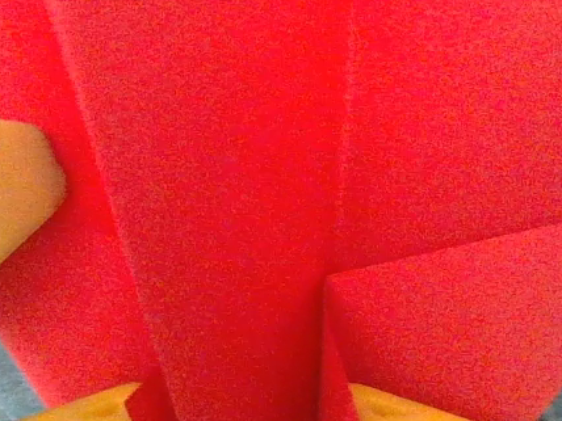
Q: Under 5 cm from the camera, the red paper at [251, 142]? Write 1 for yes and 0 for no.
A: 0
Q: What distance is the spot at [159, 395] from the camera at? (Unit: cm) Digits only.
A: 8.4
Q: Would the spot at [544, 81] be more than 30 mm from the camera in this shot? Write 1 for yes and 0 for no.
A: 1
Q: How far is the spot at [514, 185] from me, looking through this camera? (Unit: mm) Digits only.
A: 77
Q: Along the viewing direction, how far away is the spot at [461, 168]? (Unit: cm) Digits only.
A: 7.9
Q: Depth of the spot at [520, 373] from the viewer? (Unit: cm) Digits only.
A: 7.7
